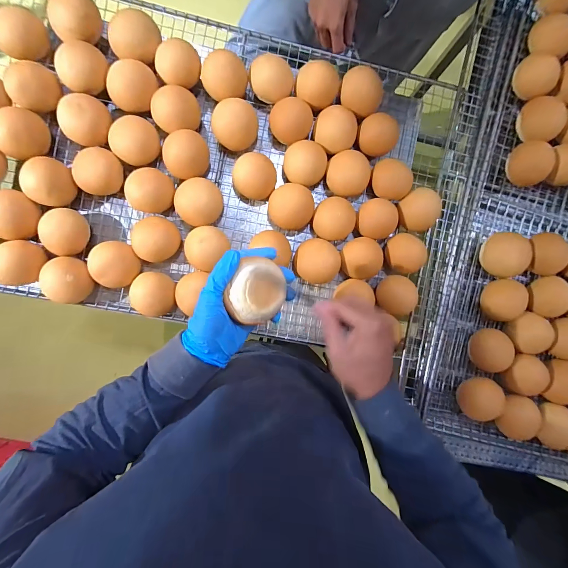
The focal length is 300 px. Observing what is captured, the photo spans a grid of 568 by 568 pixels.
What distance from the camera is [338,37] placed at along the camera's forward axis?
0.54 metres

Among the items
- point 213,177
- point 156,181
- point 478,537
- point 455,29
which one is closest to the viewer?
point 478,537

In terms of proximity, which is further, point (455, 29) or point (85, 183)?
point (455, 29)

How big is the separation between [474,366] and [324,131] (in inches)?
19.92

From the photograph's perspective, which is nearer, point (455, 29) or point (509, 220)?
point (509, 220)

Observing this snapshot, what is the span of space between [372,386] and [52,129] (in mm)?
661

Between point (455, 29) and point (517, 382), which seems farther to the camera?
point (455, 29)

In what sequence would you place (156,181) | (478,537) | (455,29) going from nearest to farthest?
1. (478,537)
2. (156,181)
3. (455,29)

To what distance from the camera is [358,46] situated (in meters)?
0.60

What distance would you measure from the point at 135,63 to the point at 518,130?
2.234ft

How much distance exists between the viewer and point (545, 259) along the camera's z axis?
0.54m

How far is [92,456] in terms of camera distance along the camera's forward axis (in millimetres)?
309

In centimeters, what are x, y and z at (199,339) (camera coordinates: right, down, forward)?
(-9.1, 6.0, 32.3)

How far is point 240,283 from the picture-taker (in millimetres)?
319

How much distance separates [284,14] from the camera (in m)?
0.57

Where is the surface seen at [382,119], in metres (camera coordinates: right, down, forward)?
(0.172, -0.289, 0.522)

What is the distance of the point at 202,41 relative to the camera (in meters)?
0.53

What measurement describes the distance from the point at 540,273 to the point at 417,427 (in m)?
0.43

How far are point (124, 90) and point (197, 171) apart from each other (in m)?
0.17

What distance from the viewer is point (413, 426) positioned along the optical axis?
0.34 m

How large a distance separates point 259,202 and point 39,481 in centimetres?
46.8

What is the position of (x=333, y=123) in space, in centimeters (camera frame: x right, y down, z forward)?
(8.5, -27.9, 51.7)

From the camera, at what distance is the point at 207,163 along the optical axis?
522 millimetres
